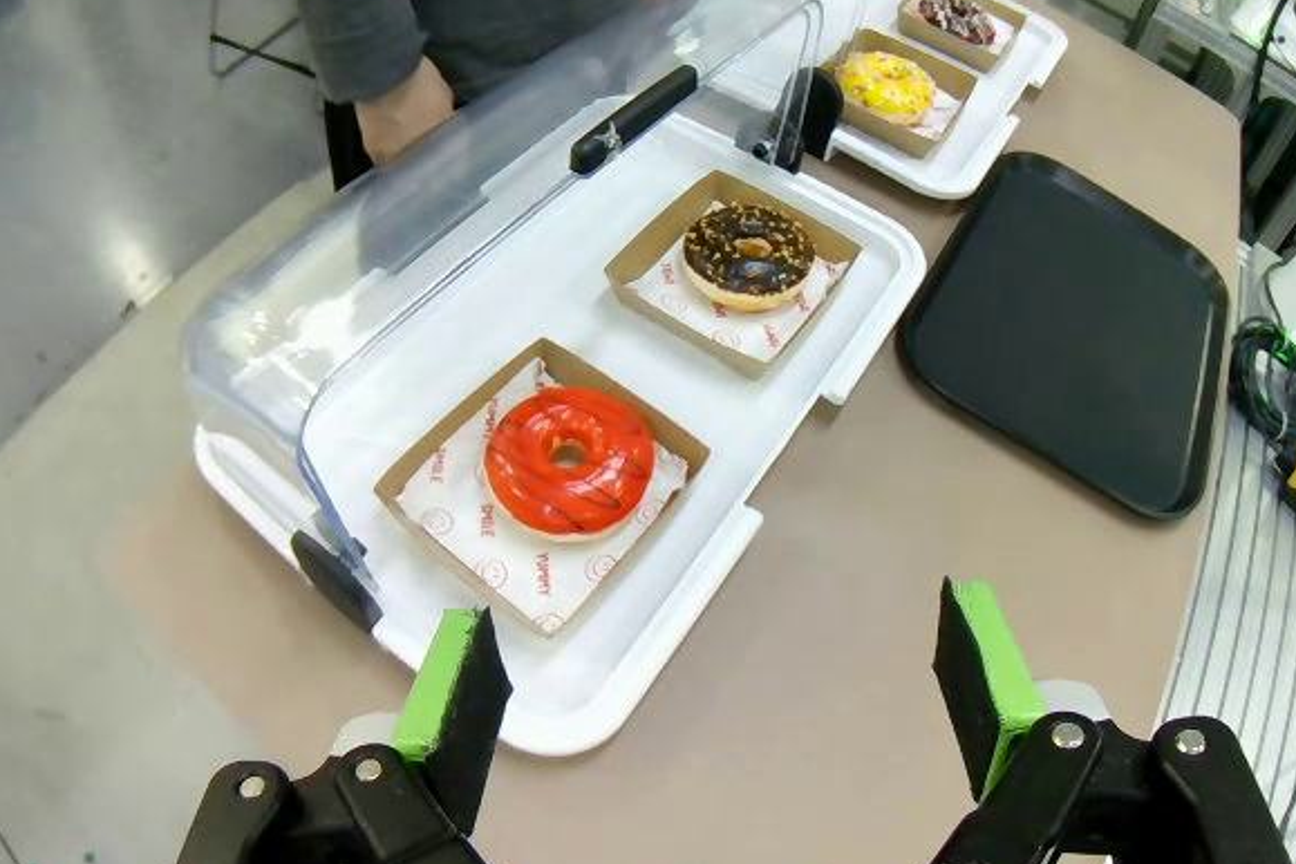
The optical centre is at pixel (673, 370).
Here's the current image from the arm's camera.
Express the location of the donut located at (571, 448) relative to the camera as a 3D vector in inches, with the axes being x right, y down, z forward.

-2.2, 1.7, 17.7

